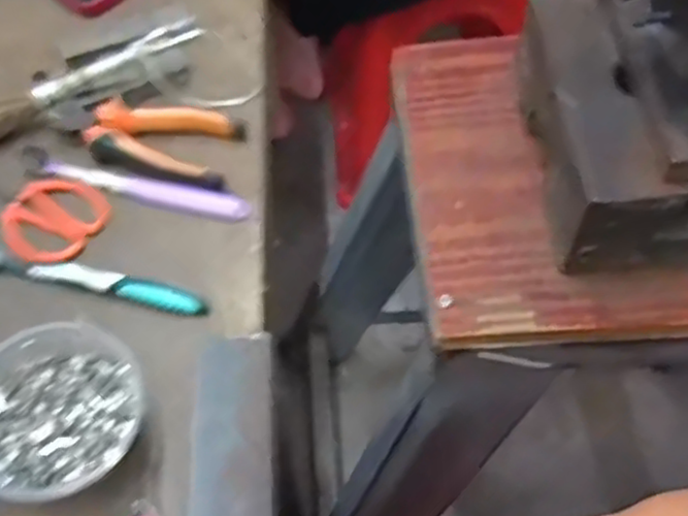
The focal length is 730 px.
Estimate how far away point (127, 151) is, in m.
0.551
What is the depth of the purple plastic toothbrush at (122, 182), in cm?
54.5
